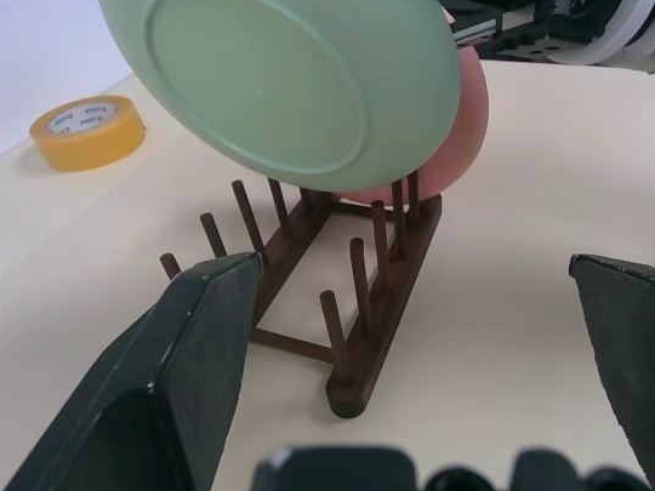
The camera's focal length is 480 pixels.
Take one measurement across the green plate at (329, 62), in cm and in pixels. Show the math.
Physical size: about 14.9 cm
Opposite edges: (129, 62), (456, 62)
Size in the image = 456 - 129 = 327 px
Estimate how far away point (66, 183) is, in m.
0.471
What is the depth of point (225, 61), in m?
0.203
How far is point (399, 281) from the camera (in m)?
0.312
